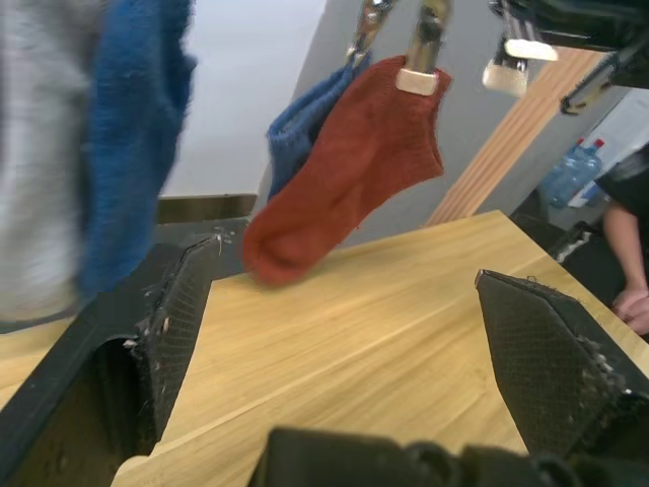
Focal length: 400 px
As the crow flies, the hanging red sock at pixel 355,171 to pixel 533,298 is 0.213 m.
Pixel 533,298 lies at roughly 0.081 m from the camera.
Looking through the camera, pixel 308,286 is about 0.350 m away.
